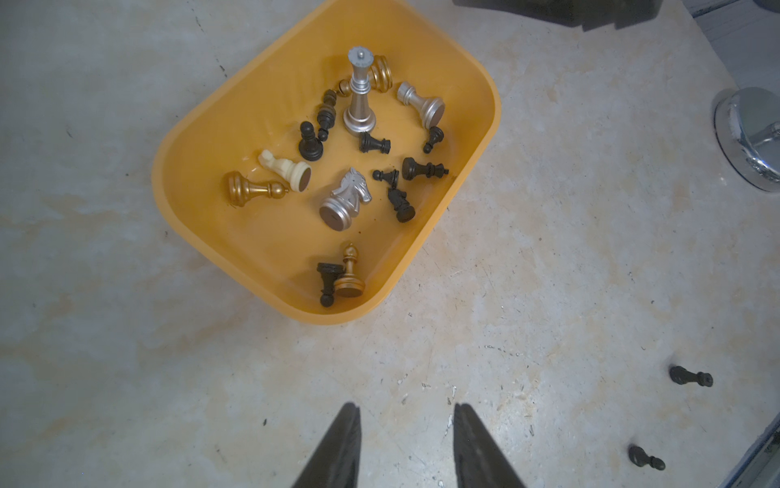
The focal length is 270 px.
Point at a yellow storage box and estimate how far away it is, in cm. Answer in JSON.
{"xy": [237, 241], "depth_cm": 21.6}
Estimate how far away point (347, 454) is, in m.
0.07
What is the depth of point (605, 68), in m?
0.37
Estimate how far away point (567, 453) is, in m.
0.24
